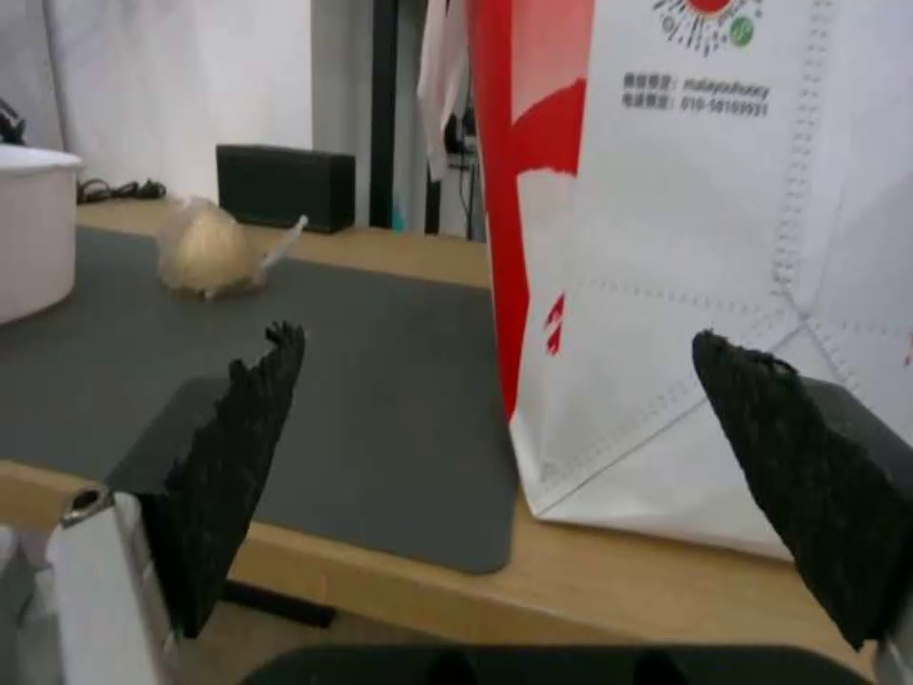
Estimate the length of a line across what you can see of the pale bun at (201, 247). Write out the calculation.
Real span ≈ 13.5 cm
Edges: (157, 239), (278, 261)
Span in the image = √((278 - 157)² + (261 - 239)²) = 123 px
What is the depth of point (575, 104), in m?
0.20
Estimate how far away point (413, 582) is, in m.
0.20
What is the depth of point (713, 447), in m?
0.21
